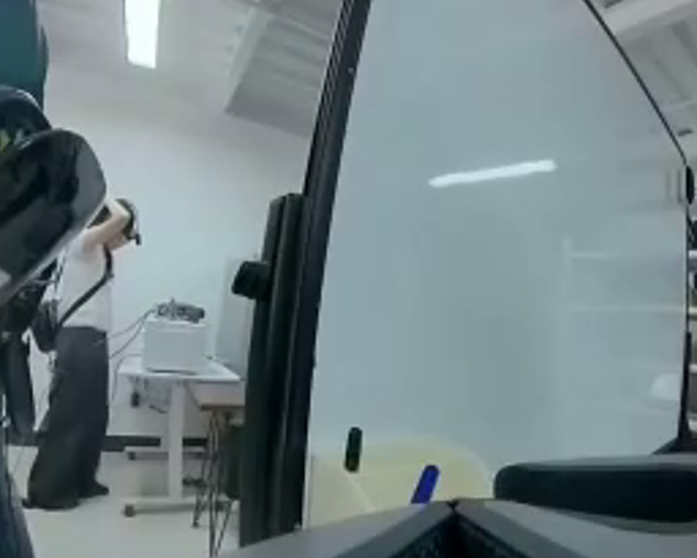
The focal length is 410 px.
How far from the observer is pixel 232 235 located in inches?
132.29

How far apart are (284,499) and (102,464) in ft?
9.827

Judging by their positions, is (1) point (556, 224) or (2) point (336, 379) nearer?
(2) point (336, 379)

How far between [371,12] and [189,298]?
10.172ft

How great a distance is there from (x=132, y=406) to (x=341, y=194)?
3.173 meters

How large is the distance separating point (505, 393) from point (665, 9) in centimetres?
227.7

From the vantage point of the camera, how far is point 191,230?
3.205 metres

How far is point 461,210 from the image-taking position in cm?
37.8

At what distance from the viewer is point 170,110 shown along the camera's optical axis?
3151mm

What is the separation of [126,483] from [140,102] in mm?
2676

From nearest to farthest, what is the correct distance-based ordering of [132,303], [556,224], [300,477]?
1. [300,477]
2. [556,224]
3. [132,303]

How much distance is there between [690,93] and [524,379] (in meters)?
3.148

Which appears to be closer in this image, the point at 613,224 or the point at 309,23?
the point at 613,224

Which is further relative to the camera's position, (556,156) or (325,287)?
(556,156)

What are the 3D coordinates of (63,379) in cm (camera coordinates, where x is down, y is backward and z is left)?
(46.5, -188.4, 142.3)

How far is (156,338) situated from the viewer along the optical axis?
2033 mm

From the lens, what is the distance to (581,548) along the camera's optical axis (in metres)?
0.068

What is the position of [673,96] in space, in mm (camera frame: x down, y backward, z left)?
(-1396, -2257, -2262)

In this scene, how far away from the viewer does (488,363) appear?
39.0 cm

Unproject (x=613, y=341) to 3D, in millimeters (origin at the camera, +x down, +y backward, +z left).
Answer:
(103, -588, -442)

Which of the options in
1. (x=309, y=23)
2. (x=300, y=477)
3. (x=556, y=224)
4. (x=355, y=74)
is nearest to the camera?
(x=300, y=477)

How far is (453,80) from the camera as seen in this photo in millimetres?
381

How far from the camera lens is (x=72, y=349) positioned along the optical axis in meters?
1.918
